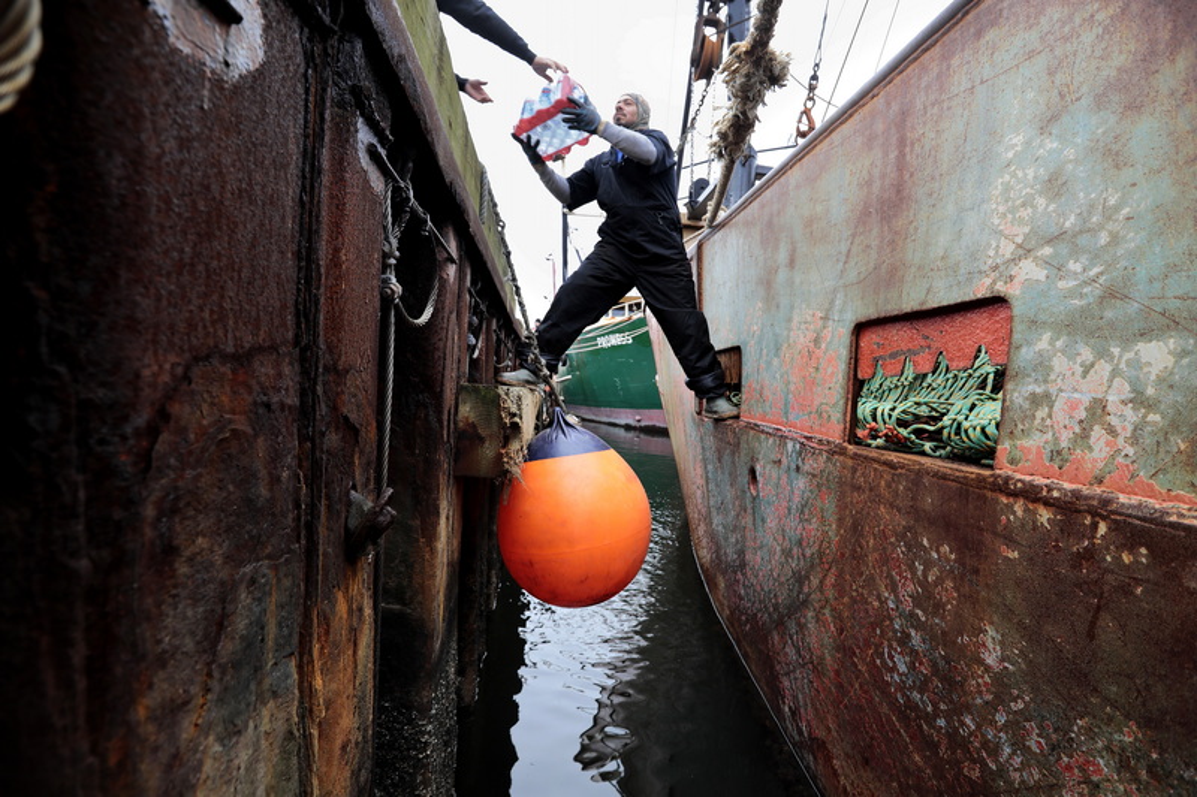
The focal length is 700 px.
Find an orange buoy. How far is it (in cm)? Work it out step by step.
Pixel: (573, 519)
Endpoints: (564, 413), (576, 606)
Span in pixels = sqrt((576 - 564)^2 + (606 - 413)^2) = 193 px
Physical span ≈ 76.6 cm
Depth = focal length * physical span / span in pixels = 700 * 76.6 / 193 = 277.8 cm
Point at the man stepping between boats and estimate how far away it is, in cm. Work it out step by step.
Pixel: (626, 250)
Endpoints: (593, 103), (703, 414)
Span in pixels = sqrt((703 - 593)^2 + (414 - 103)^2) = 330 px
Physical span ≈ 180.6 cm
Depth = focal length * physical span / span in pixels = 700 * 180.6 / 330 = 383.1 cm
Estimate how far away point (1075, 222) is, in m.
1.946
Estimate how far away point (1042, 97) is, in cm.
204.5
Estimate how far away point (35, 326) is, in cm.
124.0
